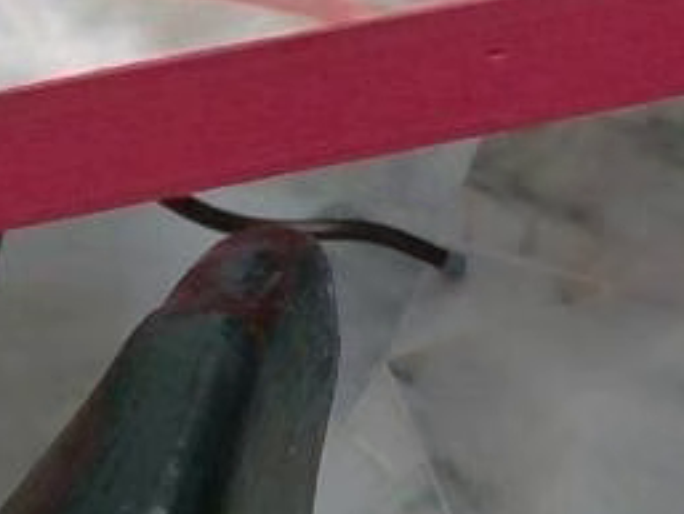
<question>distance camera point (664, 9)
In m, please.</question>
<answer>0.143 m</answer>
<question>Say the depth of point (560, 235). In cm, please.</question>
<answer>118.5 cm</answer>
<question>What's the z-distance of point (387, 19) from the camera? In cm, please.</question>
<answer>13.7 cm</answer>
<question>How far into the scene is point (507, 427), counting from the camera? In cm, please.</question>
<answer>100.9 cm</answer>
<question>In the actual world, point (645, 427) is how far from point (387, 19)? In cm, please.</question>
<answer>90.2 cm</answer>
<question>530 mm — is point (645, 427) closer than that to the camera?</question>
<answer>no</answer>
